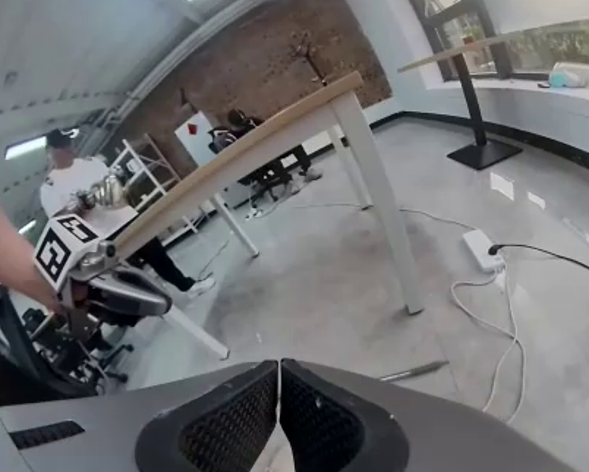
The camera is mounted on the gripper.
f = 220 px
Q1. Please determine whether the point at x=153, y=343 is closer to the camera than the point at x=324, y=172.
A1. yes

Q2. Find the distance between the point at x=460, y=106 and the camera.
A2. 1.71 m

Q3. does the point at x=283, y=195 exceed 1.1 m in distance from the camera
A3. yes

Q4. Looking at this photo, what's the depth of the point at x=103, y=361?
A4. 1.29 m

